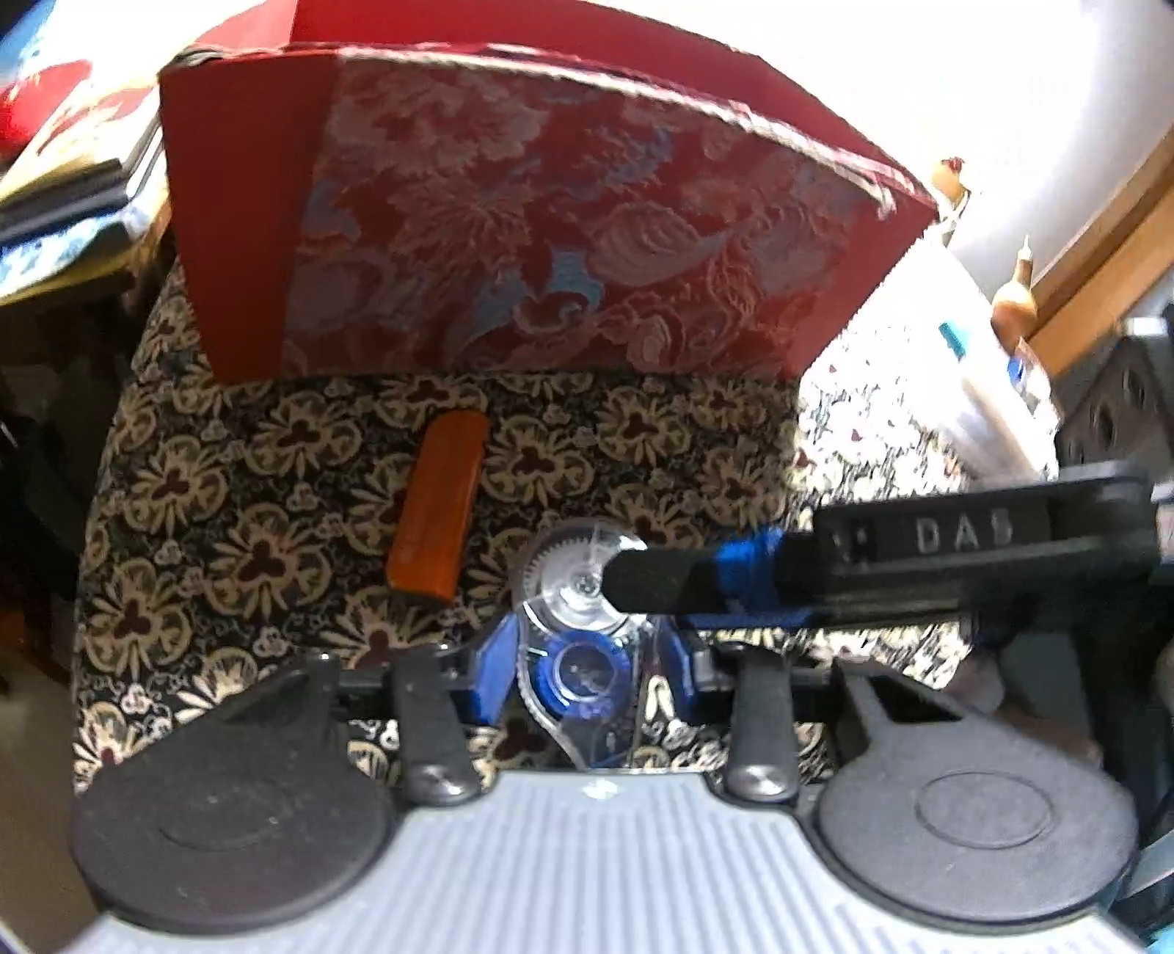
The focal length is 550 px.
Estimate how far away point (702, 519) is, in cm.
21.1
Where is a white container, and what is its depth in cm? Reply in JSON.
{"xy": [976, 367], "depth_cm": 29.3}
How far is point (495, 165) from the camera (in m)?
0.13
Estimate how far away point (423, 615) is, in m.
0.16
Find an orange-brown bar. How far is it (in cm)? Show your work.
Location: (436, 506)
Edge pixels: (405, 496), (471, 510)
Apparent size = sqrt((471 - 405)^2 + (510 - 496)^2) = 67 px
Physical size ≈ 2.2 cm
Distance = focal length * physical size / apparent size = 550 * 2.2 / 67 = 18.1 cm
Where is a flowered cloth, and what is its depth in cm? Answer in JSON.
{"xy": [220, 499], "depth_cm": 15.0}
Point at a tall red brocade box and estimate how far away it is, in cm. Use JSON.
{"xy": [528, 220], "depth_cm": 15.4}
